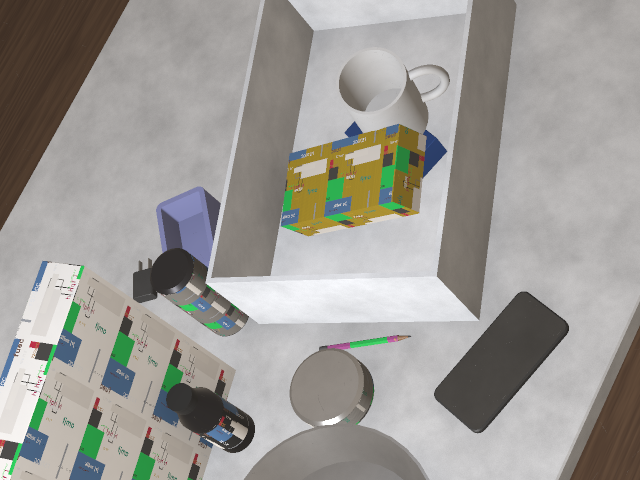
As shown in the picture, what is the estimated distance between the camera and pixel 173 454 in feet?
4.97

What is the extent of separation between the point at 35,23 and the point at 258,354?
193.8 cm

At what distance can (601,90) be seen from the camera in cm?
154.7

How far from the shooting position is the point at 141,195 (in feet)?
5.80

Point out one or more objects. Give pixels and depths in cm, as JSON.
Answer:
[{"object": "box", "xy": [354, 181], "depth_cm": 153.2}, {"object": "phone", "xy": [501, 361], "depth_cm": 146.0}]

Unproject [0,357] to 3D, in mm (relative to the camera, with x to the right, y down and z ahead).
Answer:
(-386, 142, 1762)

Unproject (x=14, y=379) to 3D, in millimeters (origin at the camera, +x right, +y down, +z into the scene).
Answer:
(-281, 128, 1344)

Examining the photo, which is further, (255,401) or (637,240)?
(255,401)

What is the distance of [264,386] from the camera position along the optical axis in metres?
1.58

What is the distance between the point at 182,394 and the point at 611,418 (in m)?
1.08

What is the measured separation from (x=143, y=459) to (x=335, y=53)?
0.55 m

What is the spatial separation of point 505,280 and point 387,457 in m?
0.22

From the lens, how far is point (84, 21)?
3273 mm

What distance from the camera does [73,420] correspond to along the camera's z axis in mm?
1369

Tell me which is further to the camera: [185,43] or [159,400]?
[185,43]

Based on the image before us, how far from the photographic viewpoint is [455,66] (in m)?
1.64

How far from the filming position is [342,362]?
1.51 m

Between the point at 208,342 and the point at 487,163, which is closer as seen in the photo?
the point at 487,163
